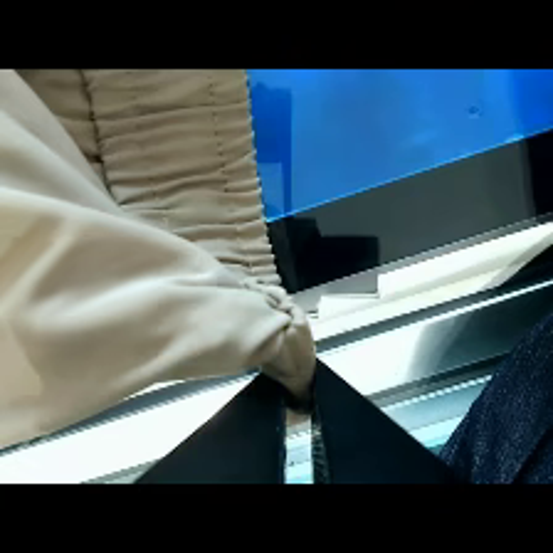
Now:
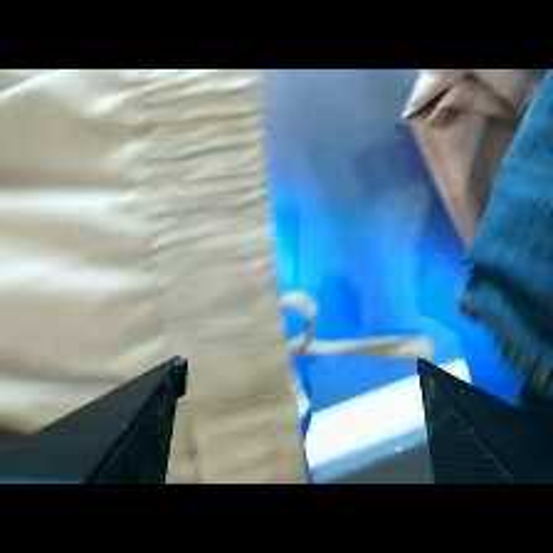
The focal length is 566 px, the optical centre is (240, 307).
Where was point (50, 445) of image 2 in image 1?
on the gripper
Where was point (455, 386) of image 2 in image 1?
on the gripper
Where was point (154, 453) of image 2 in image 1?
on the gripper
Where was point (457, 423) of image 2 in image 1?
on the gripper
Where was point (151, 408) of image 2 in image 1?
on the gripper
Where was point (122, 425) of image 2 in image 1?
on the gripper
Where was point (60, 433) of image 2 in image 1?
on the gripper
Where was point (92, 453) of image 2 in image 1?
on the gripper
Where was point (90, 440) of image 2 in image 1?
on the gripper
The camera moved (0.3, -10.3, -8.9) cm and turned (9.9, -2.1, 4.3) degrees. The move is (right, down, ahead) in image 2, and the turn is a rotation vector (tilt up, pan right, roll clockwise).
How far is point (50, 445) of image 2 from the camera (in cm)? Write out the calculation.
In image 1: it moves with the camera, so can't triangulate
Depth ≈ 11.1 cm
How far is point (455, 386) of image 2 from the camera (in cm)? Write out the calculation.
In image 1: it moves with the camera, so can't triangulate
Depth ≈ 14.3 cm
